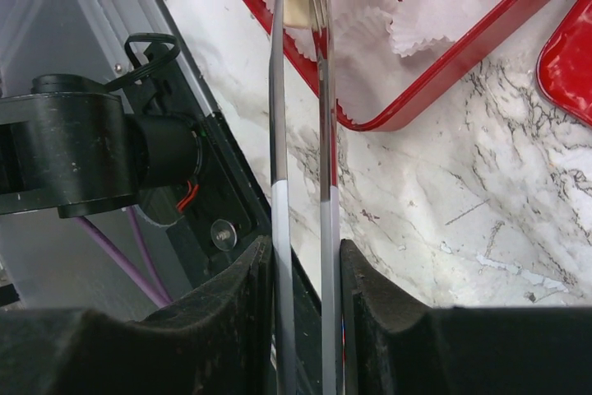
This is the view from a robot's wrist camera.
1. Right or left: which way to slide the gripper toward the red box near (489,32)? Tell me briefly.
Right, I think.
2. Report the depth value at the red box near (489,32). [millimeters] Tell me briefly.
Roughly 175 millimetres.
